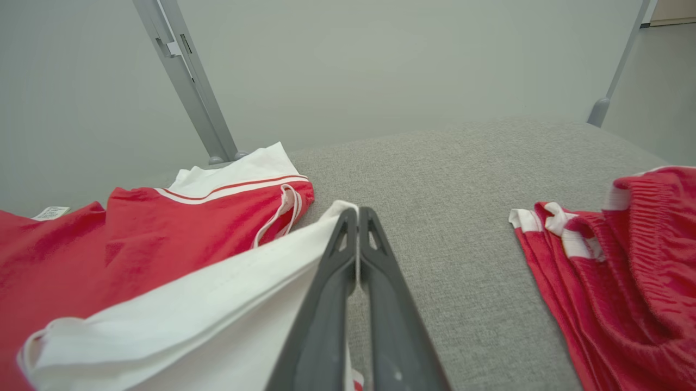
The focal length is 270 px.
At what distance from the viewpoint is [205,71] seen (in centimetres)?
55.1

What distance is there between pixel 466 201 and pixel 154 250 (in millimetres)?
257

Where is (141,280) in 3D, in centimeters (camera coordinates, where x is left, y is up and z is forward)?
(14.8, -6.2, 19.2)

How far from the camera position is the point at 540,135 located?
317 mm

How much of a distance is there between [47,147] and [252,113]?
0.510 metres

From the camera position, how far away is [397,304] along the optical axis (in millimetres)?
64

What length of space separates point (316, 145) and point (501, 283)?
560 mm

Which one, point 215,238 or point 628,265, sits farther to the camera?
point 215,238

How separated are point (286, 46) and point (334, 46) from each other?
0.316 feet

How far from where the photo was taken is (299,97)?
0.599 meters

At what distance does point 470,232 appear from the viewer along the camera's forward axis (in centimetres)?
19.9

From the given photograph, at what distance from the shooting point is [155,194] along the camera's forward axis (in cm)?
25.8

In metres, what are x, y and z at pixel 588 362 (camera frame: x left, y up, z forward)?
(-0.118, -0.081, 0.124)

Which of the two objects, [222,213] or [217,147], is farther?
[217,147]

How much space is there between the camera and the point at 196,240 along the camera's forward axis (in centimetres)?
21.4

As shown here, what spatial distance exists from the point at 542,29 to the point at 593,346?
2.251 feet

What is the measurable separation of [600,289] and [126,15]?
2.466ft

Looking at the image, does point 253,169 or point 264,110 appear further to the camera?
point 264,110

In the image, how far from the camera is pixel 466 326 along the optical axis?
0.149 metres

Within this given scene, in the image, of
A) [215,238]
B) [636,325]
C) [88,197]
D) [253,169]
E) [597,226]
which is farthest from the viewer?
[88,197]

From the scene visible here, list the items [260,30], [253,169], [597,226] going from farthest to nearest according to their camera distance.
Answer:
1. [260,30]
2. [253,169]
3. [597,226]

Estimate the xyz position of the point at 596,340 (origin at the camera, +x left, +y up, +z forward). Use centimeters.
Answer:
(-12.4, -7.2, 12.6)

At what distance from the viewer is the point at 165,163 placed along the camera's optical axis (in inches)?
26.44
